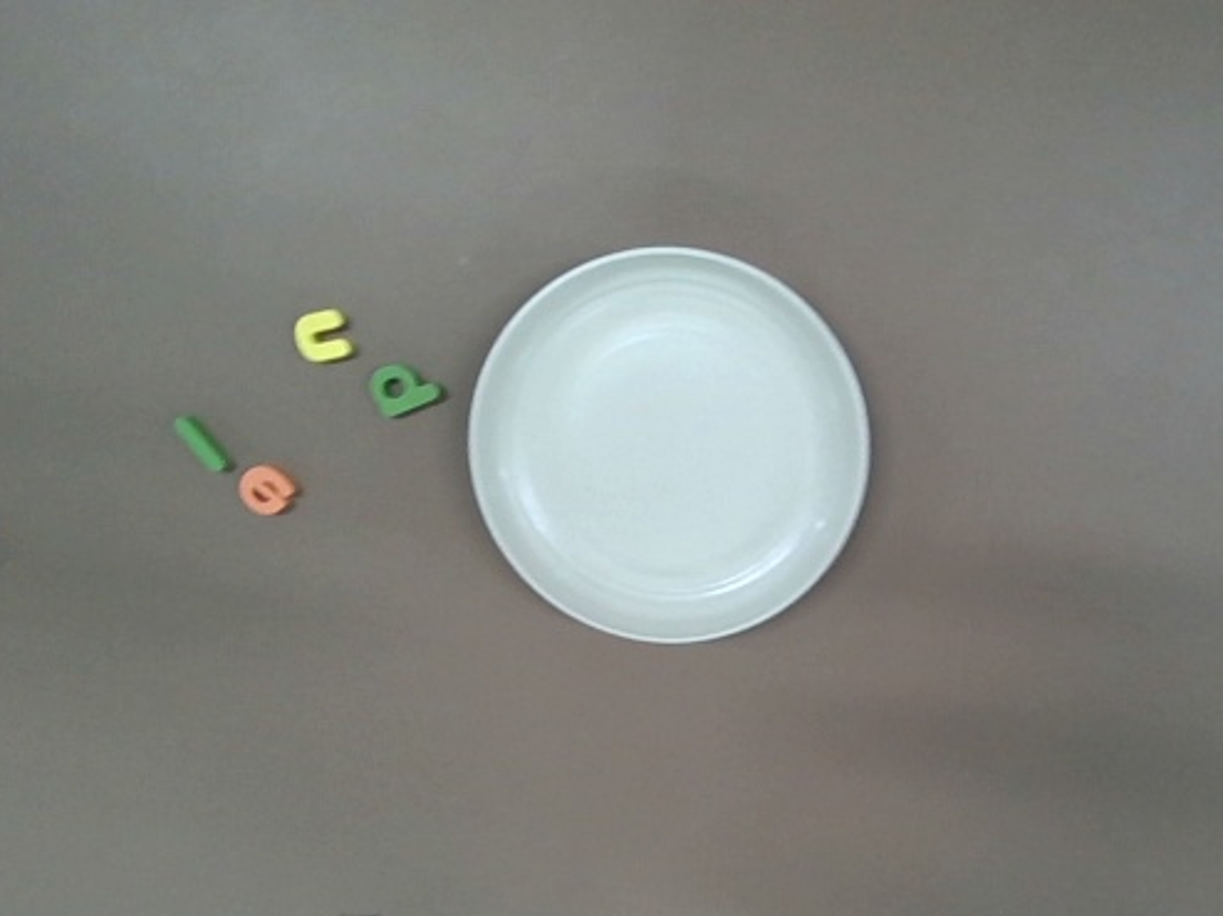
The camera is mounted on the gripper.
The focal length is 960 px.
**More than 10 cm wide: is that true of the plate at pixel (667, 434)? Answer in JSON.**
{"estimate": true}

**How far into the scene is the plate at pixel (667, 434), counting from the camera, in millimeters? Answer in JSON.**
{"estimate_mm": 495}

